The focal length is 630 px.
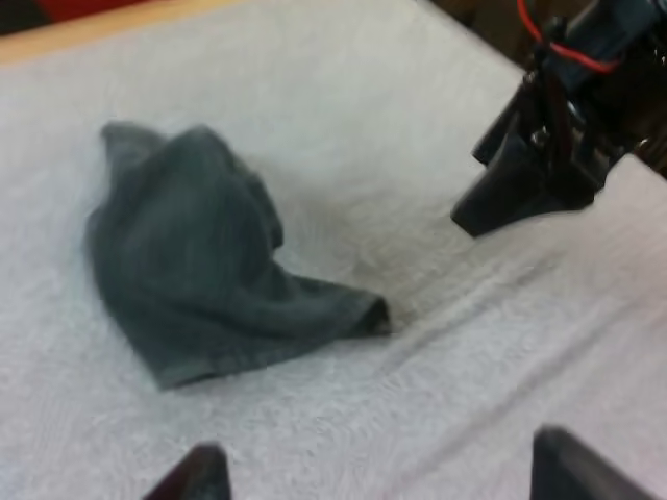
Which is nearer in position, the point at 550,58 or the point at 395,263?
the point at 550,58

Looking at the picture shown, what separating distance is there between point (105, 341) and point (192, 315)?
57 mm

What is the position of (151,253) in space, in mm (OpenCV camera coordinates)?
(-128, -5, 416)

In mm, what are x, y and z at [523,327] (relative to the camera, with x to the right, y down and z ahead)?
(132, 50, 478)

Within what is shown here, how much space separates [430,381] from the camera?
43.9cm

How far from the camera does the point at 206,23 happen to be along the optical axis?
0.600 metres

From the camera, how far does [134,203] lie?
0.435 meters

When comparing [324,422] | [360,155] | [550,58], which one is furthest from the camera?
[360,155]

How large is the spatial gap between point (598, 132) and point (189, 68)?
0.382 m

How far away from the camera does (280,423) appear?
40.4 cm

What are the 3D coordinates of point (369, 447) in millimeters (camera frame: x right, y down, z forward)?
(14, 119, 406)

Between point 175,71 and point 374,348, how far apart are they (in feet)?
1.003

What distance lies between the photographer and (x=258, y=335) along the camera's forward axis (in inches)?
16.93

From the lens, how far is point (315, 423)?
1.340 feet

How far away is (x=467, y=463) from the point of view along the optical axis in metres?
0.412

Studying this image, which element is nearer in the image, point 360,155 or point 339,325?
point 339,325

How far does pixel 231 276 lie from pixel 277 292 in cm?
3.6

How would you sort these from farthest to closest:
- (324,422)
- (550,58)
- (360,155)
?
(360,155)
(324,422)
(550,58)

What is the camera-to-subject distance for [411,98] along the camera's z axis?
1.954 ft

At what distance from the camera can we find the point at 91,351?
1.336 feet

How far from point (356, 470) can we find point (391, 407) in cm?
4.8

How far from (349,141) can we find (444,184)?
90 millimetres
